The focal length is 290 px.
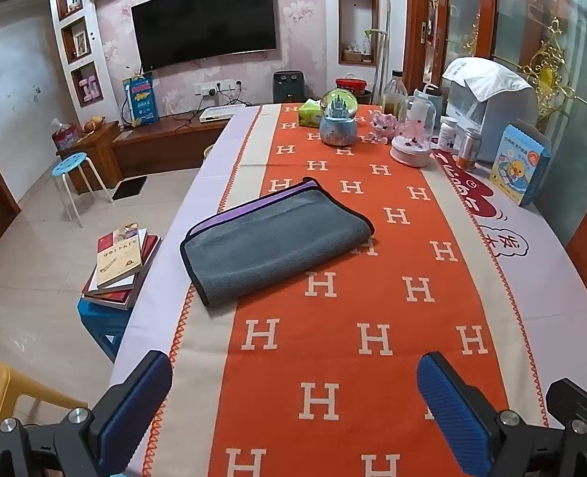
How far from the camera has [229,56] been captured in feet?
6.433

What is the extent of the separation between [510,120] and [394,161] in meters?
0.381

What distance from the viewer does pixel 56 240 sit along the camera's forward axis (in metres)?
1.735

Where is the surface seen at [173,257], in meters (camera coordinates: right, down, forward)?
(-0.208, 0.030, 0.481)

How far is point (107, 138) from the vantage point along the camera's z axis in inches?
78.74

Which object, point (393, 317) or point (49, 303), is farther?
point (49, 303)

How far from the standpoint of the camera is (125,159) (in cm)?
216.6

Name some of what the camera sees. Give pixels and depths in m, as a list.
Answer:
- white appliance (490, 105): 0.589 m
- orange H-patterned runner (340, 329): 0.371 m
- snow globe (338, 119): 0.717 m
- blue stool (100, 322): 0.719 m
- blue box (520, 164): 0.546 m
- grey towel (276, 241): 0.482 m

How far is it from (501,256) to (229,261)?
0.498m

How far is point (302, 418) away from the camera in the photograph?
0.286 metres

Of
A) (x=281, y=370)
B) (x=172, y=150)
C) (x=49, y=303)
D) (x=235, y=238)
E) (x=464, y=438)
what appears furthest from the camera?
(x=172, y=150)

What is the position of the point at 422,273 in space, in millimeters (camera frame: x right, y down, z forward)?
(206, 52, 437)

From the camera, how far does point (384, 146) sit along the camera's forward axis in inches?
30.19

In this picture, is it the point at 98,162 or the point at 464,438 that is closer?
the point at 464,438

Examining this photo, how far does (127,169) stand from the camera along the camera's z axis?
2226mm

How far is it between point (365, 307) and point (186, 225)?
0.362 m

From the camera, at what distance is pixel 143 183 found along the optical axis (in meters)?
2.153

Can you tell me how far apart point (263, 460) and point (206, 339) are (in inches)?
6.94
